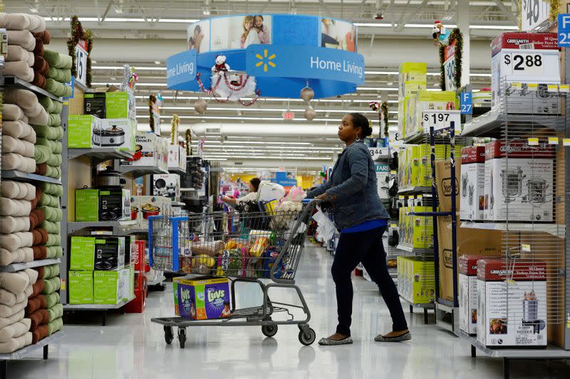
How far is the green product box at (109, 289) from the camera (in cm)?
559.0
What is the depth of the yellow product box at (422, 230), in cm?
593.4
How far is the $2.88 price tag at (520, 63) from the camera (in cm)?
364.8
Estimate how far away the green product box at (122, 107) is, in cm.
590.2
